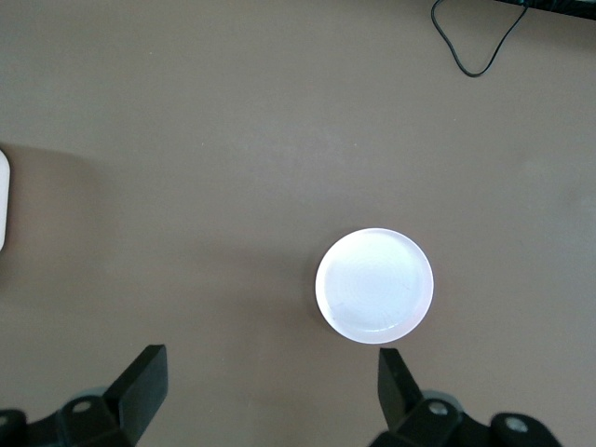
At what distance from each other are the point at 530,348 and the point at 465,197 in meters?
0.271

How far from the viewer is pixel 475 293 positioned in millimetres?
580

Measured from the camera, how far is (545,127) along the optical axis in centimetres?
56.2

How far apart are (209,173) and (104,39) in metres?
0.268

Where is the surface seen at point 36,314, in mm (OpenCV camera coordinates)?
(-438, 149, 593)

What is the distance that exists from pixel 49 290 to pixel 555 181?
2.752ft

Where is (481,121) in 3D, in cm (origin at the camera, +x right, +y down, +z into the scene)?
(28.6, -16.3, 56.3)

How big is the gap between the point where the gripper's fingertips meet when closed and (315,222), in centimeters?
41.9

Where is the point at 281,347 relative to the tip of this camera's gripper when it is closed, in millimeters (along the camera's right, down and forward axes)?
(-20, 142, 427)

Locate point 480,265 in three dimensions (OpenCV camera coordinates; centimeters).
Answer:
(28.9, 6.6, 57.7)

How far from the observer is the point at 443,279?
0.579 m

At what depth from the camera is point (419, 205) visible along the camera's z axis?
1.879ft

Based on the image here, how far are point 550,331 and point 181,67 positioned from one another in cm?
73.1

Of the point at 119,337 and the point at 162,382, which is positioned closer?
the point at 162,382

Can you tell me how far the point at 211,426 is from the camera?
600mm

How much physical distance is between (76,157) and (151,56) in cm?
20.2

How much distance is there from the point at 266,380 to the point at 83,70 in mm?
581

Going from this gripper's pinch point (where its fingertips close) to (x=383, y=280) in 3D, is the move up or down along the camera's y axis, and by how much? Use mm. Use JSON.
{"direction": "down", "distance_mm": 29}

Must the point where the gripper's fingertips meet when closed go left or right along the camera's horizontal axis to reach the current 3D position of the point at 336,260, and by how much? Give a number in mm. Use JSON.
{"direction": "right", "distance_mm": 68}

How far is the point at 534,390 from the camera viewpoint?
58.8 cm

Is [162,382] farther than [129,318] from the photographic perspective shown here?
No

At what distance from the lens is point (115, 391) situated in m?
0.115

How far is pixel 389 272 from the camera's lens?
574mm

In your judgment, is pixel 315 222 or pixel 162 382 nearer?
pixel 162 382

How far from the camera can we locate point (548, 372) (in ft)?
1.923
